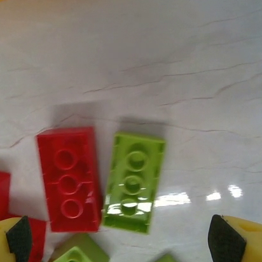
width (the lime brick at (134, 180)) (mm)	31
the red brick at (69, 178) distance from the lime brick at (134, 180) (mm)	41
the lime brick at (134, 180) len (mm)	65
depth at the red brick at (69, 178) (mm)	154
